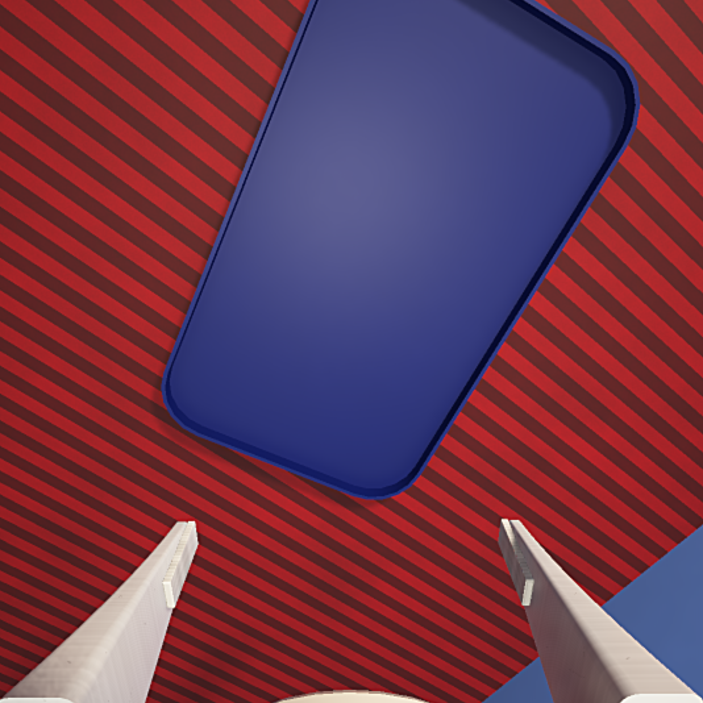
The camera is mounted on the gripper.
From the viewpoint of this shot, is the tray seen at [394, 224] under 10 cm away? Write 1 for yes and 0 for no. 0
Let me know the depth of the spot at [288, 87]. 22.8 cm
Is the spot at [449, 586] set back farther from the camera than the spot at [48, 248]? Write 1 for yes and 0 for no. 1
